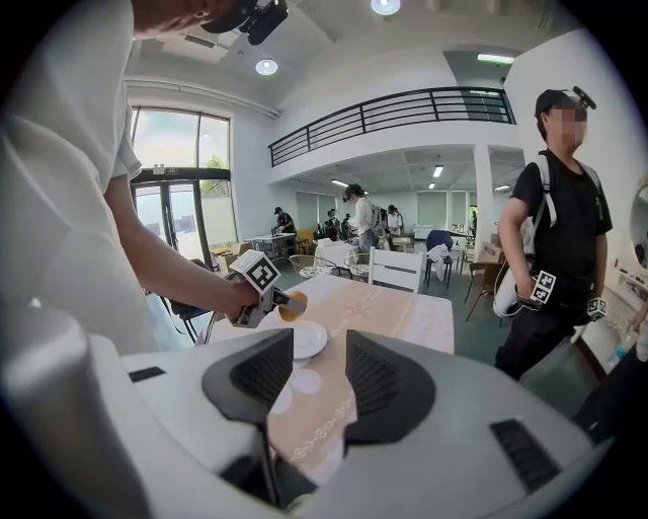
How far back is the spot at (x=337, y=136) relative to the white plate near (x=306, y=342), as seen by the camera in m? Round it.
approximately 2.7m

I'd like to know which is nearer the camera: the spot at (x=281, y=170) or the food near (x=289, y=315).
the food near (x=289, y=315)

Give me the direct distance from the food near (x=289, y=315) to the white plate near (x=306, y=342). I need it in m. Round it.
approximately 0.1m

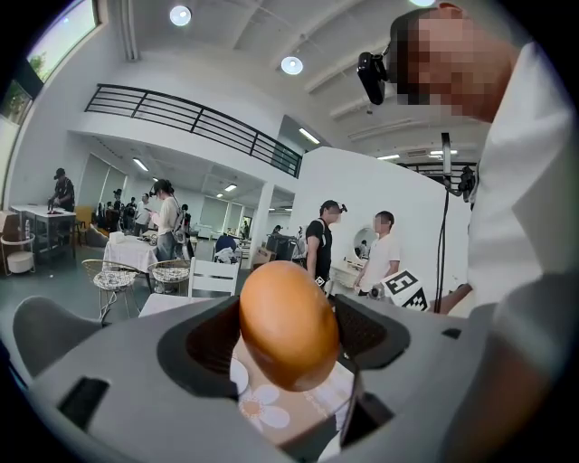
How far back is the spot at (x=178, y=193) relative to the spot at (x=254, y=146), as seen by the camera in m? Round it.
approximately 2.2m

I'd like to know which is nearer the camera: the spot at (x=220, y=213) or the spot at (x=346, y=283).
the spot at (x=346, y=283)

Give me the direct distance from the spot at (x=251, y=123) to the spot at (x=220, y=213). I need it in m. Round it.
approximately 4.8m

